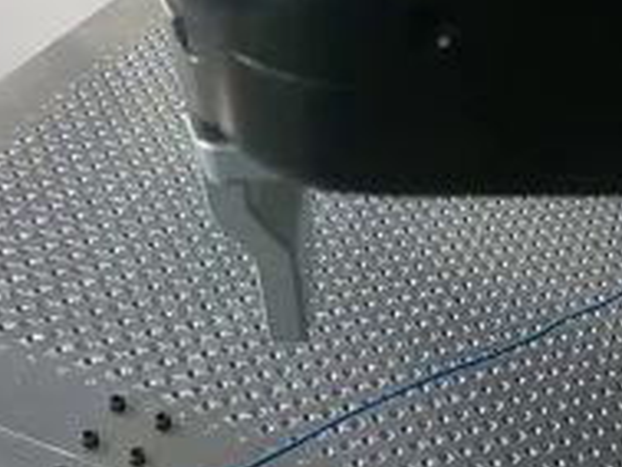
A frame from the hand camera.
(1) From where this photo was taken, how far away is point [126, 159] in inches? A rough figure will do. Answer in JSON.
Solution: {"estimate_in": 32}
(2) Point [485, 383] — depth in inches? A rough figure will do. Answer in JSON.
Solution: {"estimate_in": 27}
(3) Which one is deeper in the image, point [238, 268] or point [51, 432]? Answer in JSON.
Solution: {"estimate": "point [238, 268]"}
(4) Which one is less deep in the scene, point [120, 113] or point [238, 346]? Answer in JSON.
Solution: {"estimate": "point [238, 346]"}
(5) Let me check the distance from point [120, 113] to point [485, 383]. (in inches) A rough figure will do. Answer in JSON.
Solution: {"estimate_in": 15}
